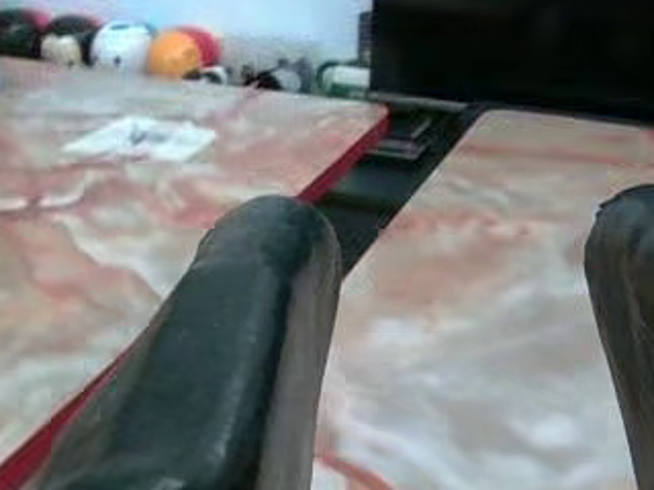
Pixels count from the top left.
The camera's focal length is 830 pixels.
- Check: the spot at x=27, y=117 nearer than 200 cm to camera?
A. No
B. Yes
- B
- With the spot at x=419, y=452 as zero, what's the depth of the spot at x=254, y=66?
A. 119.5 cm
B. 259.0 cm
- A
- Which is more close to camera, the spot at x=13, y=352 or the spot at x=270, y=207?
A. the spot at x=270, y=207
B. the spot at x=13, y=352
- A
- Is the spot at x=340, y=86 or the spot at x=48, y=384 the nearer one?
A. the spot at x=340, y=86
B. the spot at x=48, y=384
- B
